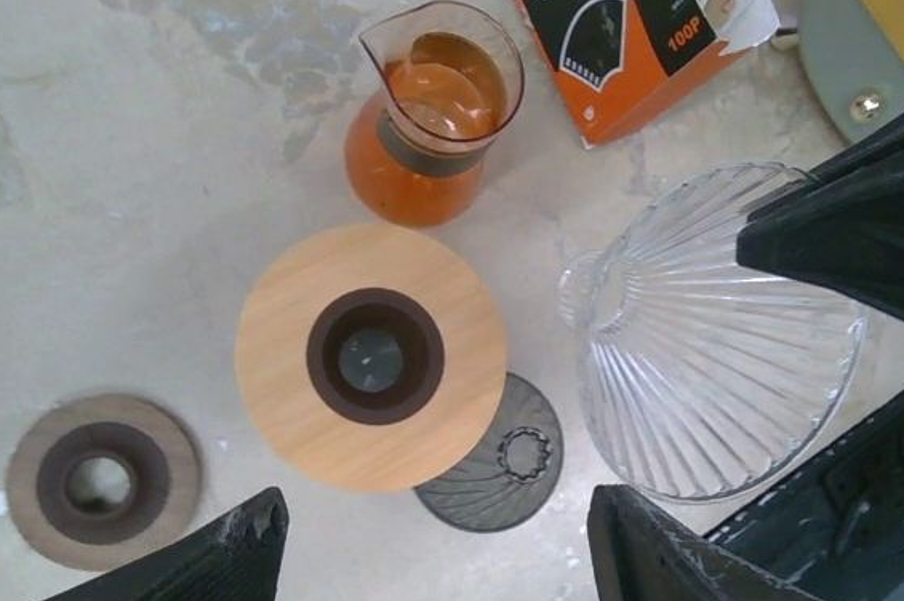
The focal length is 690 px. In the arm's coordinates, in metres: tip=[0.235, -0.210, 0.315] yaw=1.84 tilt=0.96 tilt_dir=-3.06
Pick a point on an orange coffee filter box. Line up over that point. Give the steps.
Orange coffee filter box: pixel (634, 45)
Spot straight below the gripper: (374, 476)
Gap right in the picture ≈ 0.157 m
Gap up in the picture ≈ 0.256 m
Picture right, in the arm's axes = (cos(yaw), sin(yaw)) = (cos(1.84), sin(1.84)) = (-0.266, 0.964)
Picture up, in the arm's axes = (-sin(yaw), cos(yaw)) = (-0.964, -0.266)
Move = gap right × picture right + gap up × picture up = 0.157 × (-0.266, 0.964) + 0.256 × (-0.964, -0.266) = (-0.289, 0.083) m
Target = tip + move = (0.235, -0.210) + (-0.289, 0.083) = (-0.054, -0.127) m
Length of the move = √((-0.289)² + 0.083²) = 0.301 m
Already lined up (within 0.02 m)? 0.301 ≥ 0.02, so no
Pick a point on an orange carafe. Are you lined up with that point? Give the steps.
Orange carafe: pixel (432, 120)
Spot straight below the gripper: (374, 476)
Gap right in the picture ≈ 0.031 m
Gap up in the picture ≈ 0.185 m
Picture right, in the arm's axes = (cos(yaw), sin(yaw)) = (cos(1.84), sin(1.84)) = (-0.266, 0.964)
Picture up, in the arm's axes = (-sin(yaw), cos(yaw)) = (-0.964, -0.266)
Move = gap right × picture right + gap up × picture up = 0.031 × (-0.266, 0.964) + 0.185 × (-0.964, -0.266) = (-0.187, -0.019) m
Target = tip + move = (0.235, -0.210) + (-0.187, -0.019) = (0.048, -0.229) m
Length of the move = √((-0.187)² + (-0.019)²) = 0.188 m
Lined up (within 0.02 m)? 0.188 ≥ 0.02, so no
